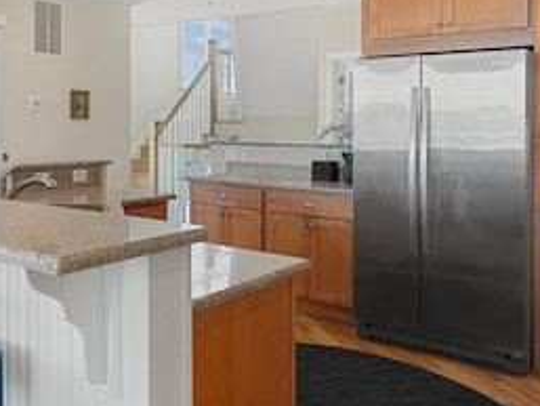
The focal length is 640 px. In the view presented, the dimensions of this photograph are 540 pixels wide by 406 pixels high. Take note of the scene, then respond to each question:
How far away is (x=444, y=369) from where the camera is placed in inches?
156

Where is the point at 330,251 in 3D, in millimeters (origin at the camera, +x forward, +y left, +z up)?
(4585, -366, -302)

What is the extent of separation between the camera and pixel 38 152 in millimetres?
5788

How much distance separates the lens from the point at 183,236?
4.13ft

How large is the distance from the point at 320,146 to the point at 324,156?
9 cm

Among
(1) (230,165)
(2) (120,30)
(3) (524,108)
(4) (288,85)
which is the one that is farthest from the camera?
(4) (288,85)

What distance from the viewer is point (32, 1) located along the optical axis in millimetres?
5444

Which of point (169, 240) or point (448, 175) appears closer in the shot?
point (169, 240)

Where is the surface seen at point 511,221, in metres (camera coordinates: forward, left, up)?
(3.88, -1.24, -0.07)

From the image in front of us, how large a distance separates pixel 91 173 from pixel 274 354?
6.77 ft

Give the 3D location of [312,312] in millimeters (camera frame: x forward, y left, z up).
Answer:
(4825, -248, -743)

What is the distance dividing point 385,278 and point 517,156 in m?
1.03

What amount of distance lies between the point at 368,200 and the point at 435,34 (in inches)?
42.0

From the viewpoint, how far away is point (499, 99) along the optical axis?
12.5 ft

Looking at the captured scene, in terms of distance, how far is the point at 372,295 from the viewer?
4.29 m

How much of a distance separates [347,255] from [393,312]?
48cm

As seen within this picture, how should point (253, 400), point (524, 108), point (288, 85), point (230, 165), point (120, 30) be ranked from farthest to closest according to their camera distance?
1. point (288, 85)
2. point (120, 30)
3. point (230, 165)
4. point (524, 108)
5. point (253, 400)

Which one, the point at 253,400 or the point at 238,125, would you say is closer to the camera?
the point at 253,400

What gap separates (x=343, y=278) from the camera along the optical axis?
455 cm

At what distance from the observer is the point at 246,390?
5.76 feet

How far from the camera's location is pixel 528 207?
3863 mm

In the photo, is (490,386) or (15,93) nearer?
(490,386)

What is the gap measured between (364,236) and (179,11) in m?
4.04
